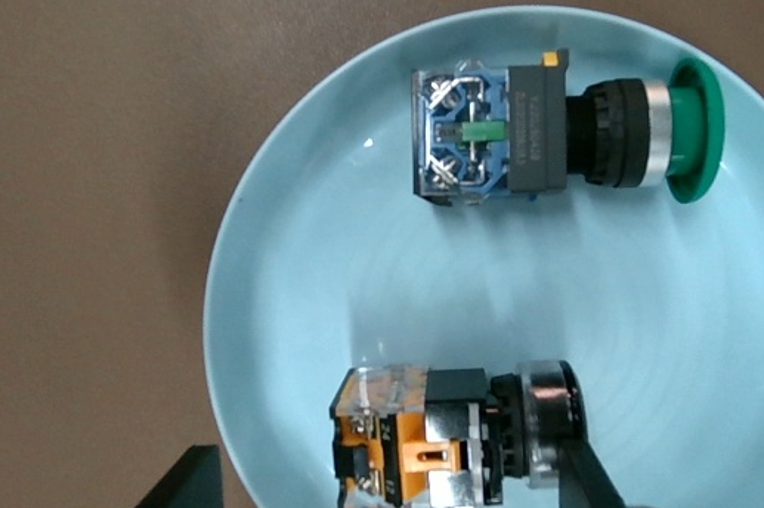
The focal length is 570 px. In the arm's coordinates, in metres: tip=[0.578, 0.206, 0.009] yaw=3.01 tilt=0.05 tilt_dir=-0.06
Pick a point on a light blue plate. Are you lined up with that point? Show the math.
Light blue plate: pixel (701, 319)
Going straight down, the gripper lands at: (392, 454)
Offset right in the image: about 0.094 m
Offset up in the image: about 0.034 m
Image right, in the arm's axes = (cos(yaw), sin(yaw)) = (cos(3.01), sin(3.01)) = (-0.991, 0.131)
Image up, in the arm's axes = (-sin(yaw), cos(yaw)) = (-0.131, -0.991)
Move = offset right * image right + offset up * image up = 0.094 * (-0.991, 0.131) + 0.034 * (-0.131, -0.991) = (-0.098, -0.021) m
New position = tip + move = (0.578, 0.206) + (-0.098, -0.021) = (0.480, 0.185) m
Distance to move = sqrt((-0.098)^2 + (-0.021)^2) = 0.100 m
Lined up (within 0.02 m)? 0.100 >= 0.02, so no
